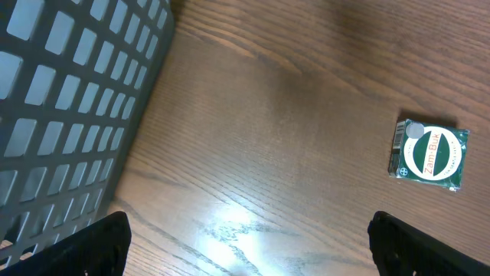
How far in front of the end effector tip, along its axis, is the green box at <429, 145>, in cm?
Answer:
15.8cm
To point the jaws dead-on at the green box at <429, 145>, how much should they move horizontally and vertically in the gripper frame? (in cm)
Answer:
right by 19.2cm, down by 4.7cm
